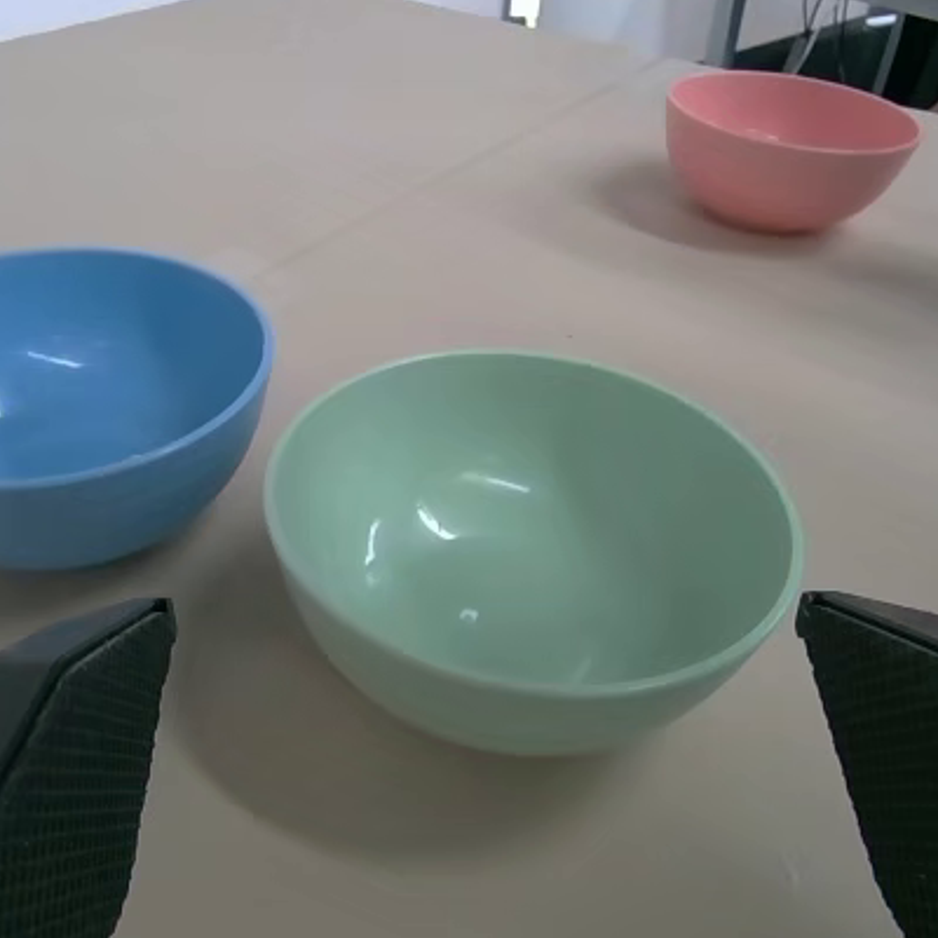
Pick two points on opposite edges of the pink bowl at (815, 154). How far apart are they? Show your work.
Physical size ≈ 11.4 cm
Edges: (669, 146), (906, 159)
Apparent size = √((906 - 669)² + (159 - 146)²) = 237 px
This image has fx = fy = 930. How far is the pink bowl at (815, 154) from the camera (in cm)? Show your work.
Distance from the camera = focal length × physical size / apparent size = 930 × 11.4 / 237 = 44.7 cm
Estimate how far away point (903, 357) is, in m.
0.397
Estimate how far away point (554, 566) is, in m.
0.281
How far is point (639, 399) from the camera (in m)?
0.271
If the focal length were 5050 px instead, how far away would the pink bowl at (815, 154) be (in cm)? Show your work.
Distance from the camera = focal length × physical size / apparent size = 5050 × 11.4 / 237 = 242.9 cm
